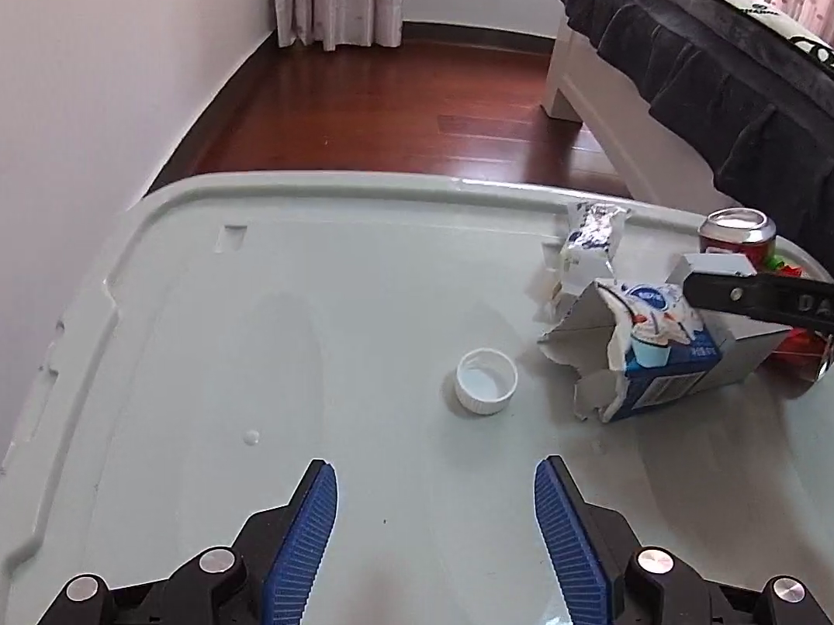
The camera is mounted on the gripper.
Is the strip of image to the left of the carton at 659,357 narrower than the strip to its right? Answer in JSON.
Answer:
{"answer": "no"}
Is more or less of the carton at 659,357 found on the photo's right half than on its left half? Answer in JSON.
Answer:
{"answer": "more"}
